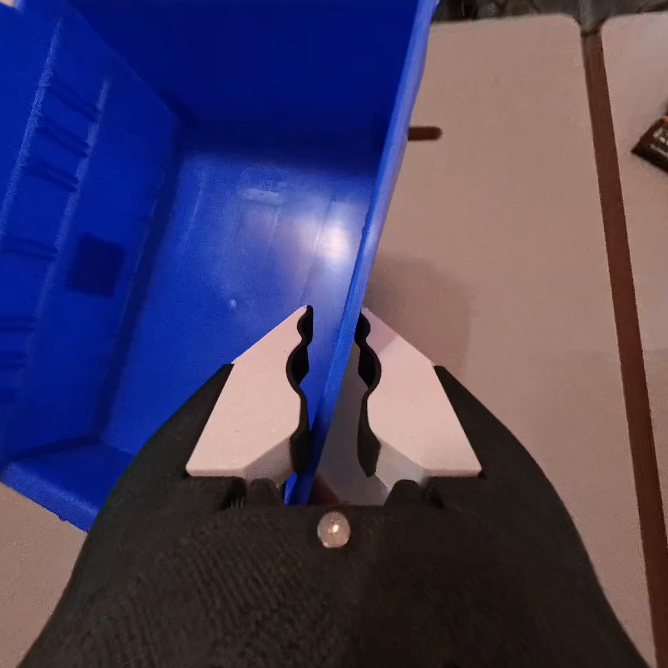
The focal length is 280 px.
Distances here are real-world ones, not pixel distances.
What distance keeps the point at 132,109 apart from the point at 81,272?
0.388 ft

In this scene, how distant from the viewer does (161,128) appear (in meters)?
0.214

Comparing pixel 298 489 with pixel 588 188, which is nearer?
pixel 298 489

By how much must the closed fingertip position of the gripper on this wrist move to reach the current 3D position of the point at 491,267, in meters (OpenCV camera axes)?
(0.156, -0.052, 0.125)

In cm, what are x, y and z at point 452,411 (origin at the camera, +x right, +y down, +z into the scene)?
(3.2, 2.1, 7.7)

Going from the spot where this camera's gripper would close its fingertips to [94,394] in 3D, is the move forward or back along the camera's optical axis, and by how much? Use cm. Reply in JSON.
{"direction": "forward", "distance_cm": 6.5}

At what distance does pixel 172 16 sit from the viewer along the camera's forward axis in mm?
149

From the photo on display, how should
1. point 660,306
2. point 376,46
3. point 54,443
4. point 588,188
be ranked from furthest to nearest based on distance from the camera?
point 588,188 > point 660,306 > point 54,443 > point 376,46

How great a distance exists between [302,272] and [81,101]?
0.166m

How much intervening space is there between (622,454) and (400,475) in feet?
0.928

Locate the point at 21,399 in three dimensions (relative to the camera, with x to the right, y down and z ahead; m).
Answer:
(-0.200, 0.042, 0.179)

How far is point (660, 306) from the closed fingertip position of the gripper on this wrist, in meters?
0.312

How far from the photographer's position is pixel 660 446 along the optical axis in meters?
0.229

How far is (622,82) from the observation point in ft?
1.010

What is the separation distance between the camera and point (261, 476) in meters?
0.065

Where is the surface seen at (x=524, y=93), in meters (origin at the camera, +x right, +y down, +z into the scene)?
(0.215, -0.272, 0.316)

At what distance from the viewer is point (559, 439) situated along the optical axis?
0.780ft

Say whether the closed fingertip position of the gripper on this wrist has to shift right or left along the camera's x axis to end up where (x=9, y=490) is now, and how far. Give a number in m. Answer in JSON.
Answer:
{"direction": "left", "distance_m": 0.324}

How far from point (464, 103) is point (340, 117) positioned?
238 millimetres

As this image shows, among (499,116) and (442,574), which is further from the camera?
(499,116)

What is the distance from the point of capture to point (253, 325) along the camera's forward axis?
0.659ft

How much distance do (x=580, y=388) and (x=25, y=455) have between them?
425mm

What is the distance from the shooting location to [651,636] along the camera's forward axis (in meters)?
0.204

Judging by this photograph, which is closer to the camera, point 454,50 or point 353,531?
point 353,531

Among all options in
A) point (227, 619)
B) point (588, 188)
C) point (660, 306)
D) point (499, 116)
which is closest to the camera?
point (227, 619)

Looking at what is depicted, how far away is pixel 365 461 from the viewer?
0.256ft
